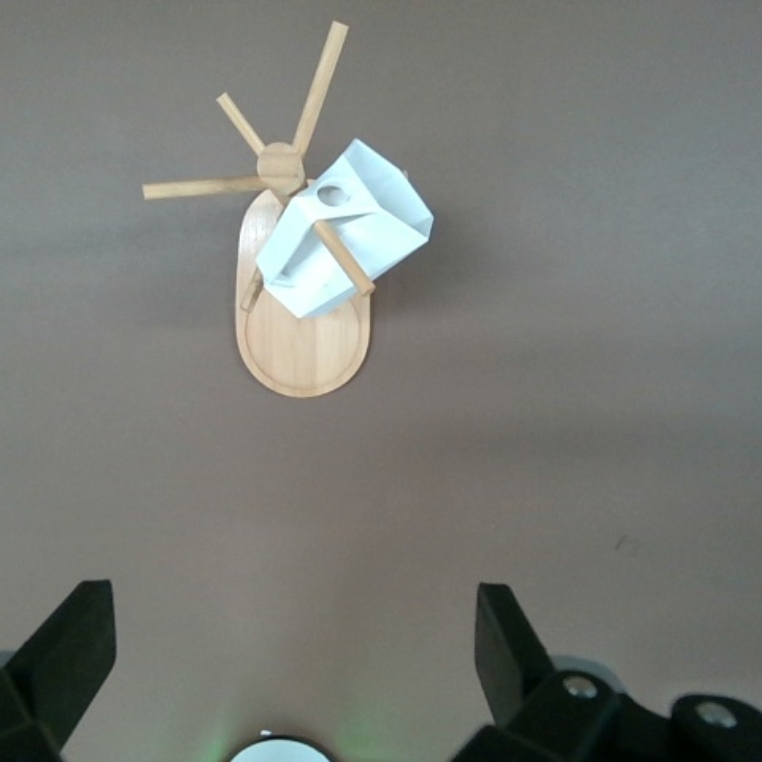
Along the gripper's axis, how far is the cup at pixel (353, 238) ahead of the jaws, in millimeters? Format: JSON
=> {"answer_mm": 233}
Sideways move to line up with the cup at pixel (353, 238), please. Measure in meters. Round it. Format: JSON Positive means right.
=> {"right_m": 0.02}
